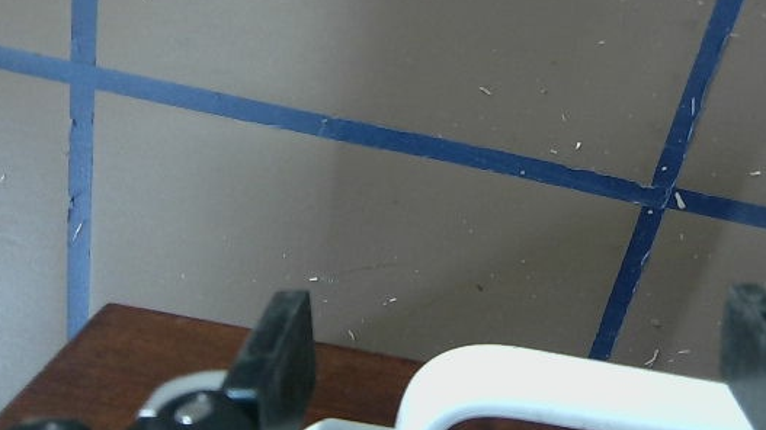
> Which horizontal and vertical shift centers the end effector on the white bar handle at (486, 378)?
7 millimeters to the left and 20 millimeters down
